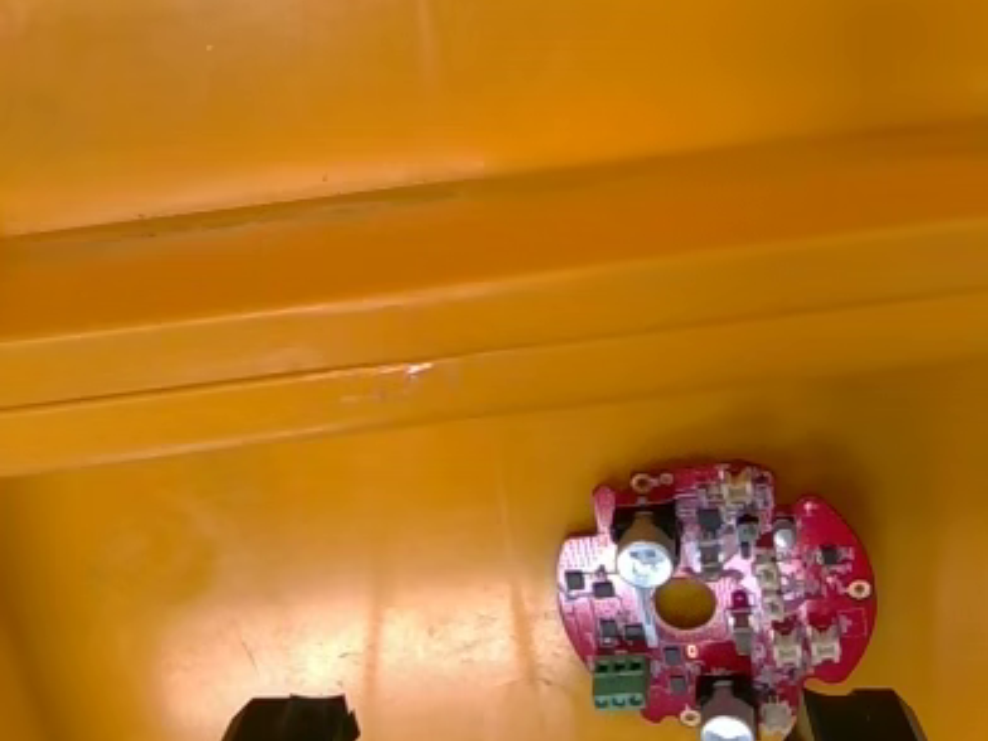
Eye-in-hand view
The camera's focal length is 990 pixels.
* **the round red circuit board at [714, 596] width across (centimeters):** 9.1
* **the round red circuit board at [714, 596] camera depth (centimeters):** 28.3
